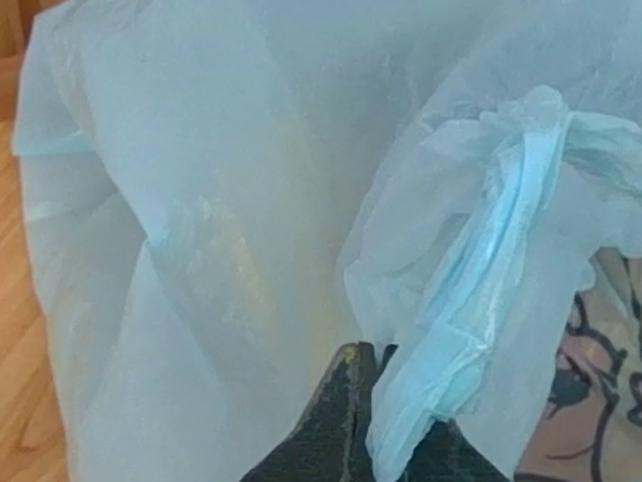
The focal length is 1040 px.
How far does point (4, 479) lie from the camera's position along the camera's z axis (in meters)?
0.398

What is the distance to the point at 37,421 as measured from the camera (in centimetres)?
40.2

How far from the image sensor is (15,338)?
16.05 inches

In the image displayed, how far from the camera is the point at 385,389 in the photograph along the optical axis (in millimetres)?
122

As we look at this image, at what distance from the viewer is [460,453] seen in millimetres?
104

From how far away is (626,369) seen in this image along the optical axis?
383 millimetres
